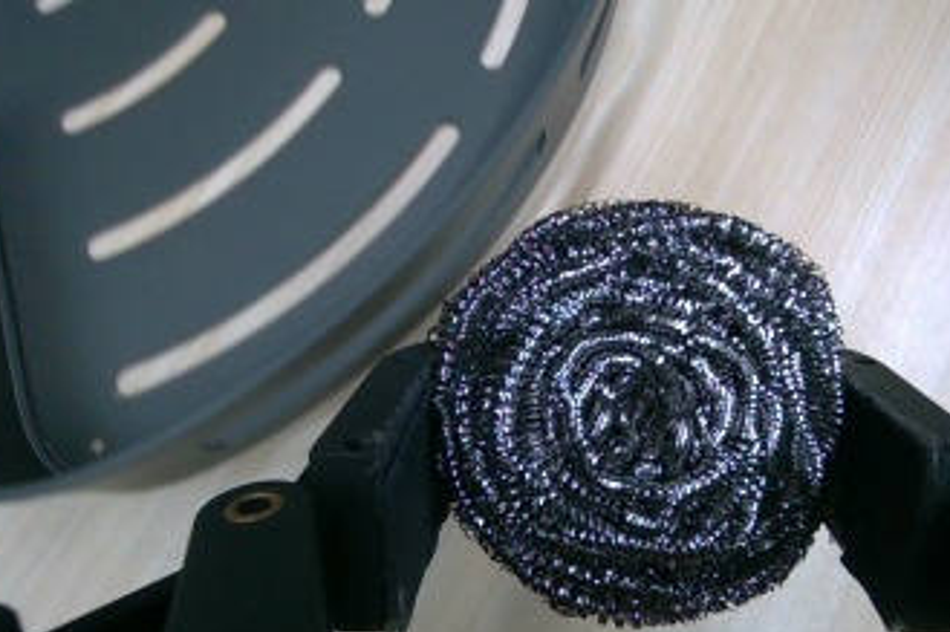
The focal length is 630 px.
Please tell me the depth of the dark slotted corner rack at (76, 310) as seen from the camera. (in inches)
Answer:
About 6.8 inches.
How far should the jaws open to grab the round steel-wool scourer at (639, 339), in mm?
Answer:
About 53 millimeters.
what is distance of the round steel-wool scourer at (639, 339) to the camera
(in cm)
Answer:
About 8.1 centimeters.
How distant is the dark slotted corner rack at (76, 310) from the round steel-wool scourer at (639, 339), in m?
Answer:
About 0.172 meters.
